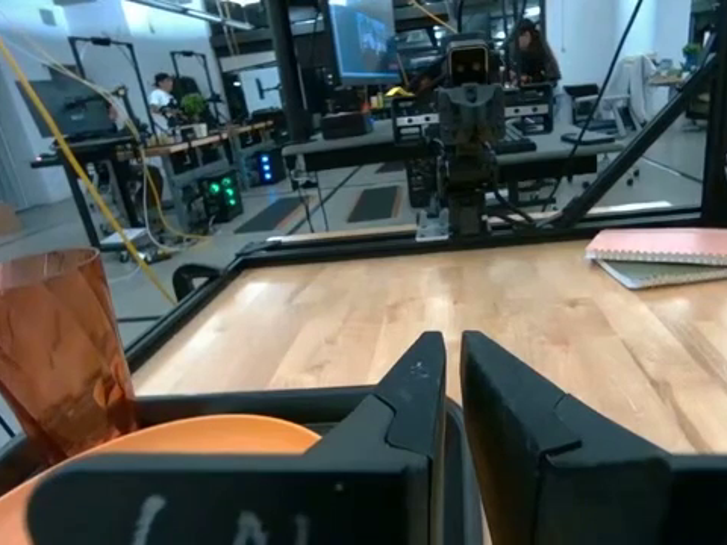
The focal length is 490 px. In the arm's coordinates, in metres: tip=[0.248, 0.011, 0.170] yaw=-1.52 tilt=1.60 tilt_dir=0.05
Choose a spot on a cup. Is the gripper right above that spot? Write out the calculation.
Cup: pixel (28, 305)
Going straight down, the gripper lands: below the picture
Gap right in the picture ≈ -0.255 m
Gap up in the picture ≈ 0.187 m
Picture right, in the arm's axes = (cos(yaw), sin(yaw)) = (cos(-1.52), sin(-1.52)) = (0.051, -0.999)
Picture up, in the arm's axes = (-sin(yaw), cos(yaw)) = (0.999, 0.051)
Move = gap right × picture right + gap up × picture up = -0.255 × (0.051, -0.999) + 0.187 × (0.999, 0.051) = (0.174, 0.264) m
Target = tip + move = (0.248, 0.011) + (0.174, 0.264) = (0.422, 0.275) m
Distance to move = √(0.174² + 0.264²) = 0.316 m
Lined up (within 0.02 m)? 0.316 ≥ 0.02, so no
